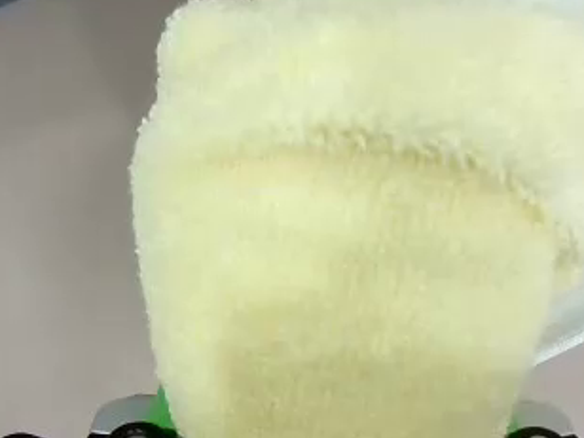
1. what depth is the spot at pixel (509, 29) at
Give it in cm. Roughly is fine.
9 centimetres
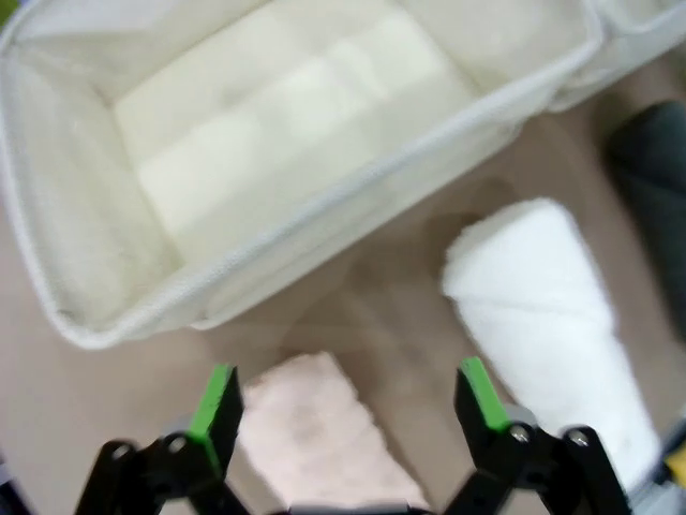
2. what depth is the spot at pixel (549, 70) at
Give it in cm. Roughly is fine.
13 centimetres
